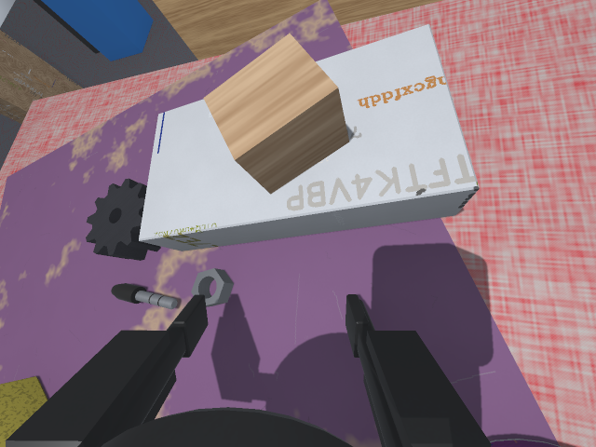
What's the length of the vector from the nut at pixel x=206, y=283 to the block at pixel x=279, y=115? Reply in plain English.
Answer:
The Euclidean distance from the nut at pixel x=206, y=283 to the block at pixel x=279, y=115 measures 107 mm.
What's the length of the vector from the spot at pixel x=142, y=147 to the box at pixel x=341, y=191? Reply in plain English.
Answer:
The Euclidean distance from the spot at pixel x=142, y=147 to the box at pixel x=341, y=191 measures 190 mm.
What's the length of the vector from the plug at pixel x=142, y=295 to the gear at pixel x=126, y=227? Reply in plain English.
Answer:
The Euclidean distance from the plug at pixel x=142, y=295 to the gear at pixel x=126, y=227 measures 44 mm.
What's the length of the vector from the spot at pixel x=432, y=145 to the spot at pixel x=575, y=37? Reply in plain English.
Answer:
The Euclidean distance from the spot at pixel x=432, y=145 to the spot at pixel x=575, y=37 measures 111 mm.
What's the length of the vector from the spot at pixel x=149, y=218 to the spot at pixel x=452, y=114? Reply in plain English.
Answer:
The Euclidean distance from the spot at pixel x=149, y=218 to the spot at pixel x=452, y=114 measures 154 mm.
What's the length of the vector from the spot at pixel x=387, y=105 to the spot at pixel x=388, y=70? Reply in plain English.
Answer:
The Euclidean distance from the spot at pixel x=387, y=105 to the spot at pixel x=388, y=70 measures 20 mm.
